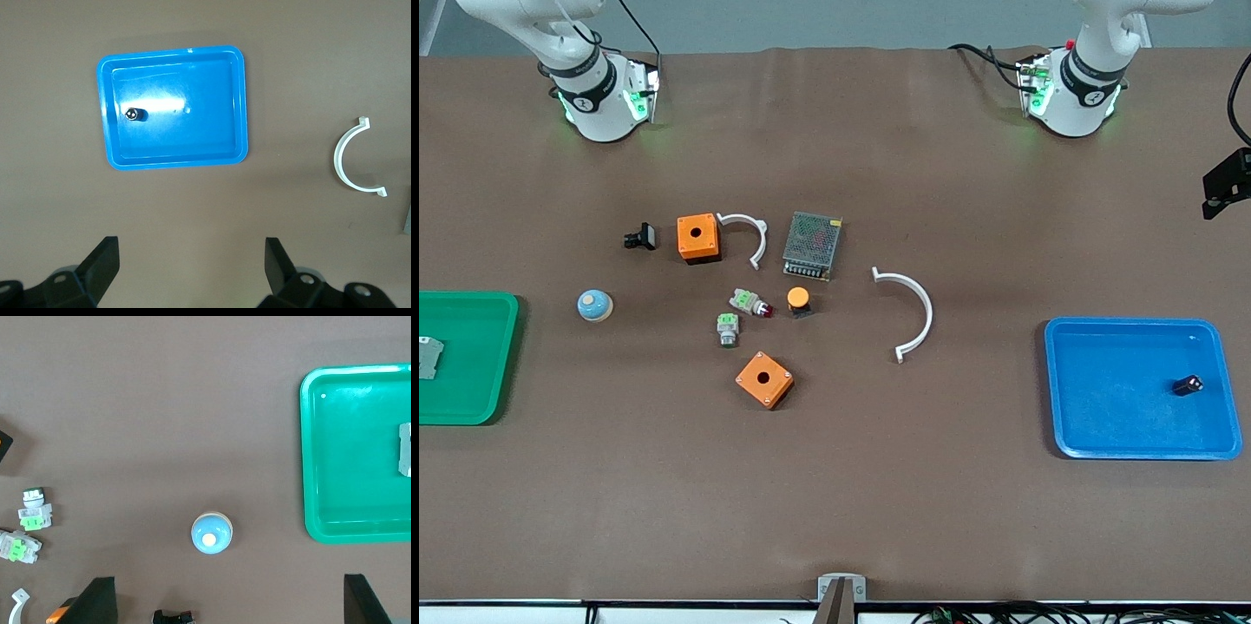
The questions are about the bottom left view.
* **sideways move to the blue-domed button seen at <211, 533>:** 5.1 cm to the left
* **the blue-domed button seen at <211, 533> depth along approach from the gripper tips:** 40.4 cm
